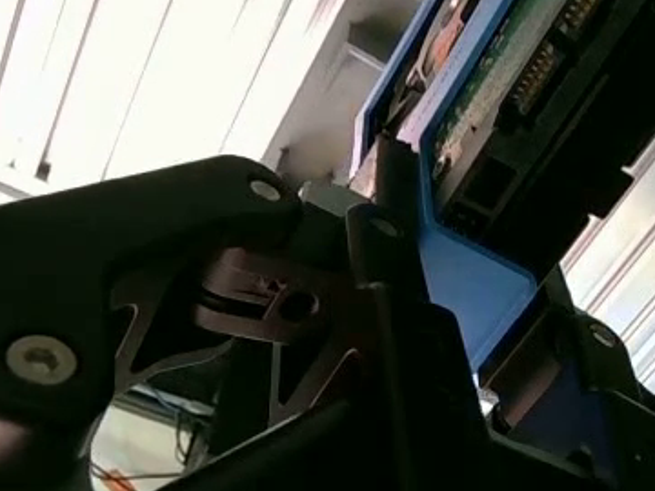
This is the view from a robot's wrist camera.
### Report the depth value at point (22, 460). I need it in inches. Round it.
Around 3 inches

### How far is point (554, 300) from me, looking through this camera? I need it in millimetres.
Around 132 millimetres

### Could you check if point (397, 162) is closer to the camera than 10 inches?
Yep

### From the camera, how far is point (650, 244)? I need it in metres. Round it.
Around 0.50 metres

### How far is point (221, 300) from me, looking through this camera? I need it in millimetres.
Around 107 millimetres

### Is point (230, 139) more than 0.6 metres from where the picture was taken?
Nope

